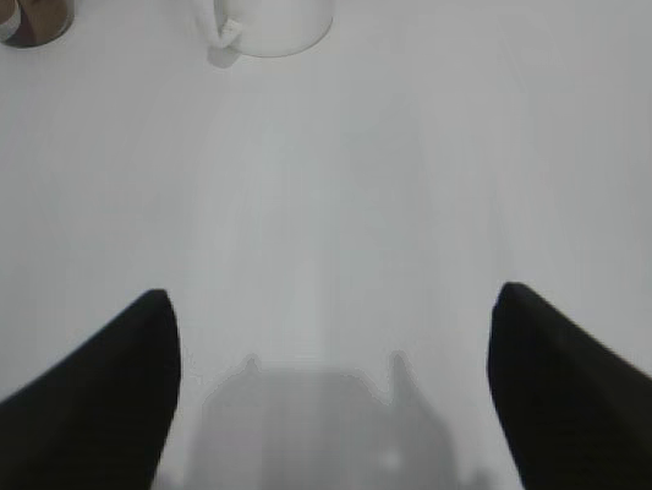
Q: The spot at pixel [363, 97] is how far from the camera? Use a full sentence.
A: From the lens, the spot at pixel [363, 97] is about 0.387 meters away.
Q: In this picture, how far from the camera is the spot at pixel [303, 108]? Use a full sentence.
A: By my estimate, the spot at pixel [303, 108] is 0.384 meters from the camera.
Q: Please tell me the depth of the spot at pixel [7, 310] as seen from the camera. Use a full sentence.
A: In this image, the depth of the spot at pixel [7, 310] is roughly 0.317 meters.
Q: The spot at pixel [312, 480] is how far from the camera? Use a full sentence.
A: Relative to the camera, the spot at pixel [312, 480] sits at a depth of 0.268 meters.
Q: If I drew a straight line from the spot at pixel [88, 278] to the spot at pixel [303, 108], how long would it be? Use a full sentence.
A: The spot at pixel [303, 108] lies at a distance from the spot at pixel [88, 278] of about 0.164 meters.
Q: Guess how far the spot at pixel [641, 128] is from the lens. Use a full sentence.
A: The spot at pixel [641, 128] lies at roughly 0.364 meters from the camera.
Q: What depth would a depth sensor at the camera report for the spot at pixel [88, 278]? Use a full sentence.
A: Seen from the camera, the spot at pixel [88, 278] lies at a depth of 0.325 meters.
